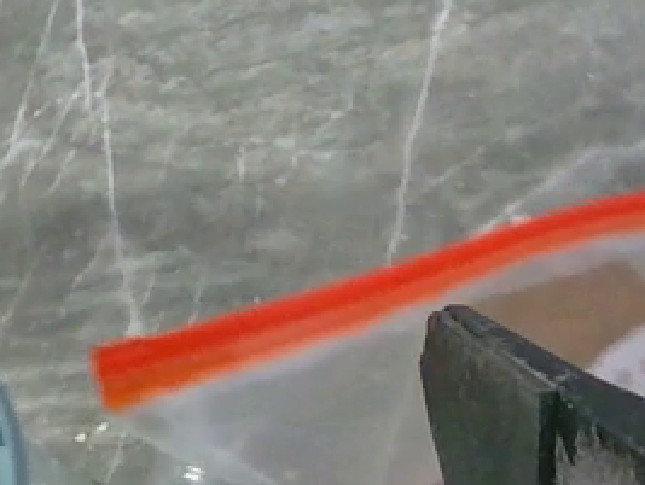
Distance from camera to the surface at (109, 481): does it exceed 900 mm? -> No
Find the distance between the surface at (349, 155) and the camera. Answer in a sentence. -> That's 438 mm.
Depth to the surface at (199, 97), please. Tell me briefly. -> 459 mm or so.
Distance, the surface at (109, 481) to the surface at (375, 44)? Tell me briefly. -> Straight line: 234 mm.
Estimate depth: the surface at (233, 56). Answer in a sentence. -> It's about 464 mm away.
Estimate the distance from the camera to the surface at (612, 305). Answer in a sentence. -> The surface at (612, 305) sits about 245 mm away.
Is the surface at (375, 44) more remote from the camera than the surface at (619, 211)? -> Yes
